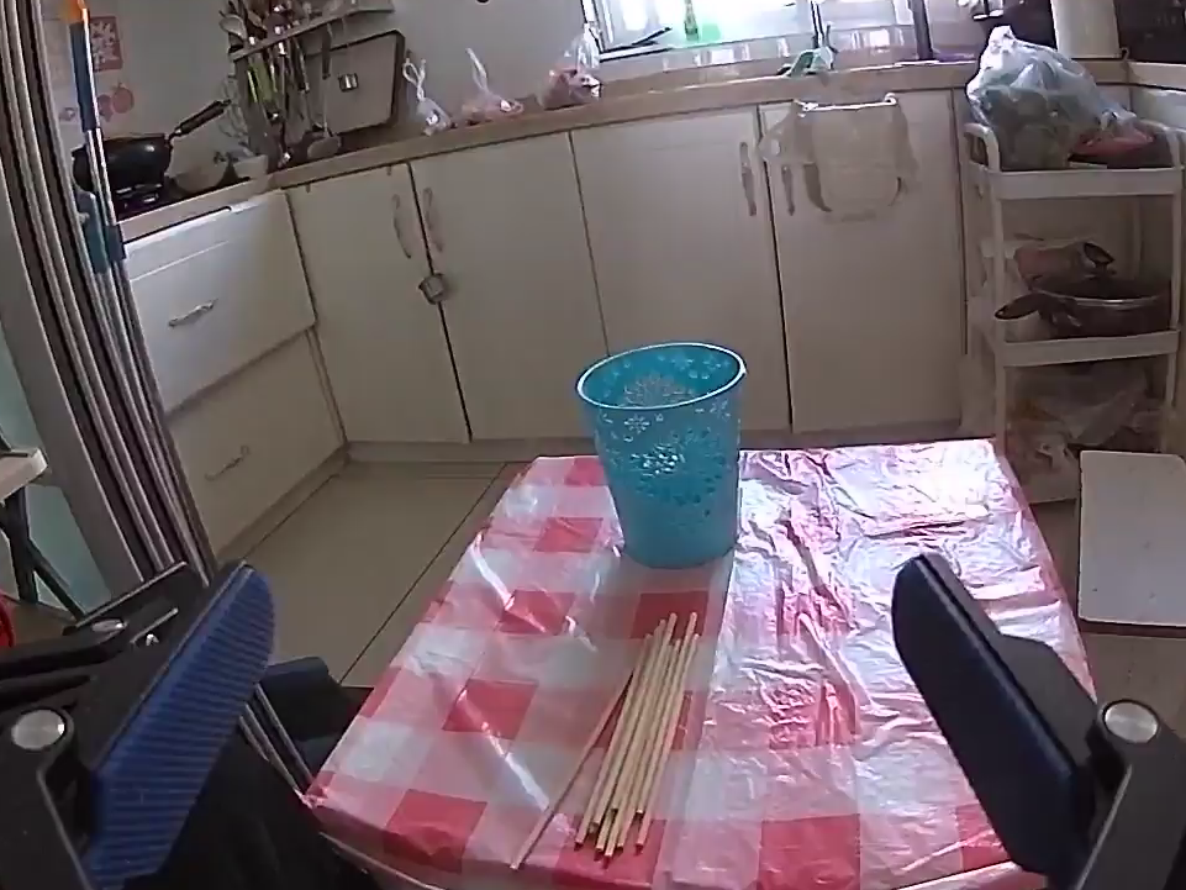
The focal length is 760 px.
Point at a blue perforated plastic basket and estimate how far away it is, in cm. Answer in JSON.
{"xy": [663, 451], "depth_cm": 57.3}
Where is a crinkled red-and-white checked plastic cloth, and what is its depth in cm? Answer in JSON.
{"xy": [844, 715], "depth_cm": 42.6}
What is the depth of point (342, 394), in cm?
185.0
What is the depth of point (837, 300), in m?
1.418
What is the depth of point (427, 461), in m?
1.861
